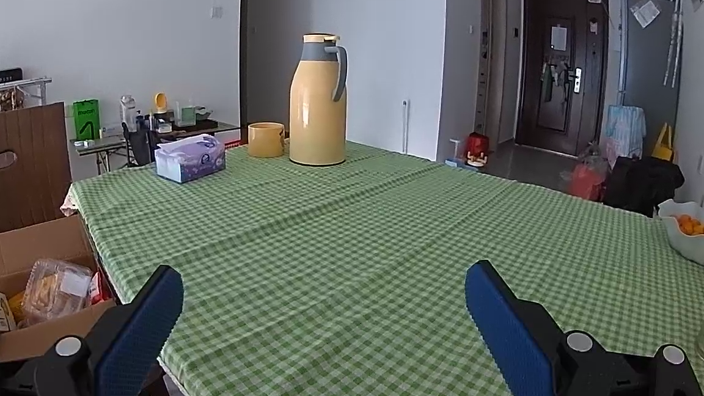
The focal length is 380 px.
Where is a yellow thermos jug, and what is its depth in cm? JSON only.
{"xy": [319, 102], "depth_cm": 87.1}
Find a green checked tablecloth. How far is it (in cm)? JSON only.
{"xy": [389, 245], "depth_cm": 52.6}
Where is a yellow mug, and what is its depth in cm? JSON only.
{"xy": [265, 140], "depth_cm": 96.0}
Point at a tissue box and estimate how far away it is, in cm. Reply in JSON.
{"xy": [190, 157], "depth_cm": 76.2}
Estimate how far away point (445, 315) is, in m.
0.369
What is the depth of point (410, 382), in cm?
28.0
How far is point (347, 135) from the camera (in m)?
3.881
